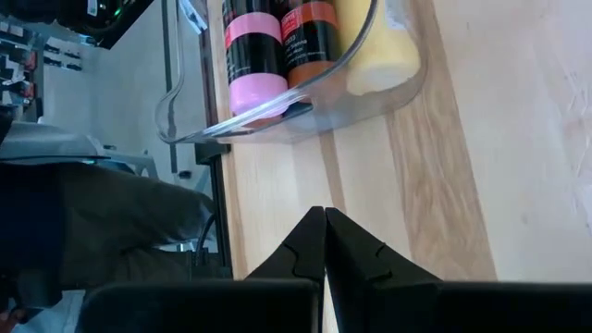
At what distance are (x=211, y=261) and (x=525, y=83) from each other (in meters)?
0.292

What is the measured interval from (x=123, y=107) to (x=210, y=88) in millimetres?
2571

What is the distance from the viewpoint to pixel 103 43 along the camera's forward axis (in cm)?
52.2

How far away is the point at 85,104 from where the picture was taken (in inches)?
115.42

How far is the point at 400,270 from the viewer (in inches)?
2.44

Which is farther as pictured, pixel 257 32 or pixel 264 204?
pixel 264 204

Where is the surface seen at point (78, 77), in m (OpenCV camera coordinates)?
(-2.164, -0.906, 2.961)

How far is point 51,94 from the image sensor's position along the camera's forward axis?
108.06 inches

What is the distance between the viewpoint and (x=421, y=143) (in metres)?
0.199

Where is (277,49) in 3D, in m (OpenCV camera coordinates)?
(-0.010, -0.068, 0.171)

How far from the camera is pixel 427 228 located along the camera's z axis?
194mm

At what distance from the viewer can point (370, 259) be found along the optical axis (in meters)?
0.067

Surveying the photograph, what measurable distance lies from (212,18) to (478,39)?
0.285 meters

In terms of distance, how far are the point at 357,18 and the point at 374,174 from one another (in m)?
0.104

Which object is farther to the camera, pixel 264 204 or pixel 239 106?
pixel 264 204

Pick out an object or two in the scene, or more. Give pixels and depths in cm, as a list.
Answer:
- orange-labelled tube [313, 42]: 16.8 cm
- pink-labelled tube [252, 55]: 16.6 cm

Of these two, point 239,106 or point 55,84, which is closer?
point 239,106

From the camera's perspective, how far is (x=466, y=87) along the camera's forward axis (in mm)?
183
